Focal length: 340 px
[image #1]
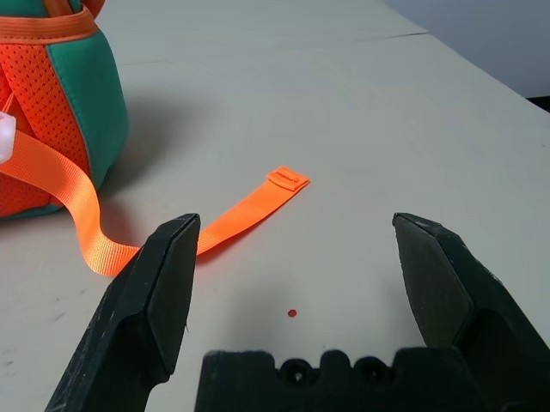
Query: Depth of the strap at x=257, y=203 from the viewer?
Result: 0.226 m.
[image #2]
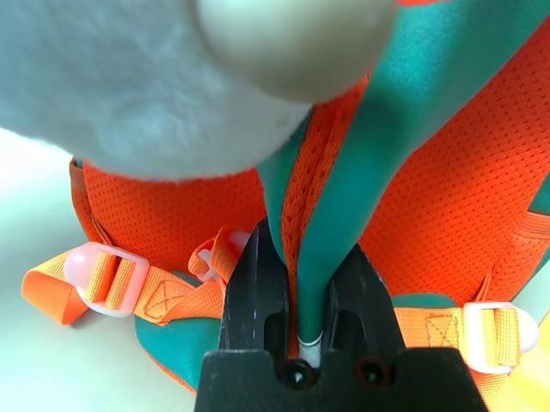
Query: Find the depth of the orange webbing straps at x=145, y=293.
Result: 0.170 m.
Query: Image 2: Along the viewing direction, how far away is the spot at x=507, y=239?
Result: 0.129 m.
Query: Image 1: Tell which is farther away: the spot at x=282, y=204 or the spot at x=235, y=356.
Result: The spot at x=282, y=204.
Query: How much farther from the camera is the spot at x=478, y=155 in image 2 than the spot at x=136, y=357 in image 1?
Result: 0.032 m.
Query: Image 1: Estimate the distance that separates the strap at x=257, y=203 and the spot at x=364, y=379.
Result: 0.171 m.
